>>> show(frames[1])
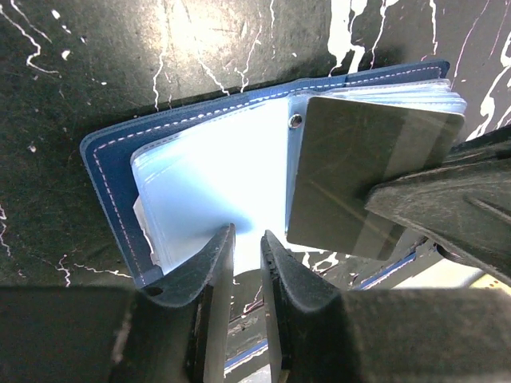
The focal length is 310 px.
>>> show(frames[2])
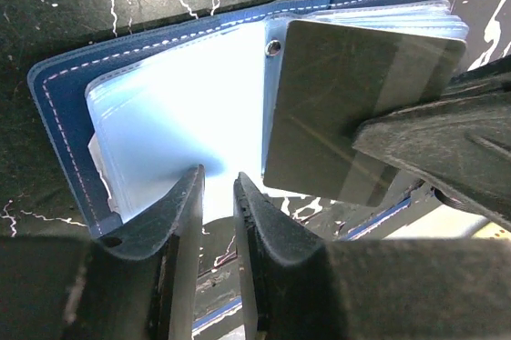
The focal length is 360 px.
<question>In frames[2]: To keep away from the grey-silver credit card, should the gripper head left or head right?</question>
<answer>Left.</answer>
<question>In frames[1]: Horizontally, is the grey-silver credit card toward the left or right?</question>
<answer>Right.</answer>
